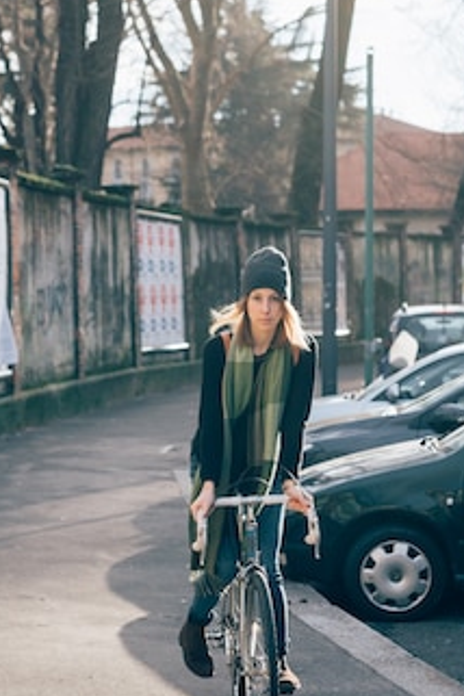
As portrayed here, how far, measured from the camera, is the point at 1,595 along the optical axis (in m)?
9.42

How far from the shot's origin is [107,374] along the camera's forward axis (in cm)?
2474

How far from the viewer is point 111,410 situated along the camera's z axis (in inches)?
922

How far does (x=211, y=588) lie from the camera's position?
6796 millimetres

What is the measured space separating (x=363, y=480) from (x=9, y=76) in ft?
77.9

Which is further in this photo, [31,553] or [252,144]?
[252,144]

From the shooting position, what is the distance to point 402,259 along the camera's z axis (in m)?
41.5

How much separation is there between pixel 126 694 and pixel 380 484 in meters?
2.88

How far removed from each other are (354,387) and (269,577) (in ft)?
75.0

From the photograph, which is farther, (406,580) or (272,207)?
(272,207)

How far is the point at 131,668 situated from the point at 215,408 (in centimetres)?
166

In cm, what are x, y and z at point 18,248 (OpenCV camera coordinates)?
(-243, -113, 1974)

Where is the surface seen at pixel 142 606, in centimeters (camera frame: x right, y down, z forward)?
(-48, 137, 925)

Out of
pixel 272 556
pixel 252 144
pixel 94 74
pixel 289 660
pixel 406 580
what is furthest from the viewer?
pixel 252 144

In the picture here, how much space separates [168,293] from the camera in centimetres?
2847

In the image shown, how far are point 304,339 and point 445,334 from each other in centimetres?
1278

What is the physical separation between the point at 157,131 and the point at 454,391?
4543 cm

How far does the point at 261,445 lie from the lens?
653cm

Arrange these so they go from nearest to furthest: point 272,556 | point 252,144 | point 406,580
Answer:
point 272,556
point 406,580
point 252,144

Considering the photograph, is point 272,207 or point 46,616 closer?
point 46,616

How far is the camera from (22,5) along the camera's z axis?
38687 millimetres

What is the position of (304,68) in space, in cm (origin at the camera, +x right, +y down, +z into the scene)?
(266, -1025, 6369)

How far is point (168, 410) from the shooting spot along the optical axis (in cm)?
2358
